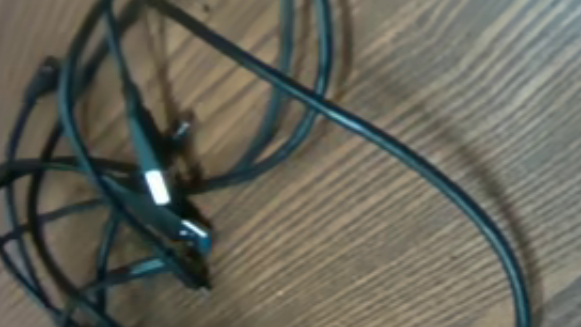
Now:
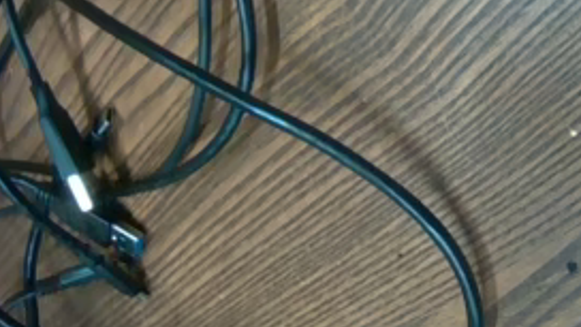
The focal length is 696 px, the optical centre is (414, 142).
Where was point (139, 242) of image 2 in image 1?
[207, 238]
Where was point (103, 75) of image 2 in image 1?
[185, 82]
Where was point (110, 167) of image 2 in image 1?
[183, 167]
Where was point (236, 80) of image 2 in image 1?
[311, 87]
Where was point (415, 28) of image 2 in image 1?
[479, 46]
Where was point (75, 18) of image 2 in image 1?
[164, 29]
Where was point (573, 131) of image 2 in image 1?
out of view
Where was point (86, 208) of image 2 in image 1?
[161, 203]
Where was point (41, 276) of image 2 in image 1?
[113, 267]
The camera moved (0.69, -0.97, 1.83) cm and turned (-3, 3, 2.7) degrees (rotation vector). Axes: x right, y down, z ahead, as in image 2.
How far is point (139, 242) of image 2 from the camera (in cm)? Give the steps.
Match in image 1: (207, 238)
Lens distortion: small
With the camera's turn undone = (207, 238) rotated by (3, -3, -2.7) degrees = (172, 213)
Parallax in x = 172 - 139 = 33 px
Pixels from centre = 172 - 414 = -242 px
Depth = (focal length * move right - pixels from centre * move ahead) / parallax = (696 * 0.69 - (-242) * 1.83) / 33 = (480.24 - (-442.86)) / 33 = 923.1 / 33 = 28.0 cm
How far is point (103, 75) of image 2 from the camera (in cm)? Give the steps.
Match in image 1: (185, 82)
Lens distortion: small
With the camera's turn undone = (185, 82) rotated by (3, -3, -2.7) degrees = (139, 56)
Parallax in x = 139 - 103 = 36 px
Pixels from centre = 139 - 414 = -275 px
Depth = (focal length * move right - pixels from centre * move ahead) / parallax = (696 * 0.69 - (-275) * 1.83) / 36 = (480.24 - (-503.25)) / 36 = 983.49 / 36 = 27.3 cm
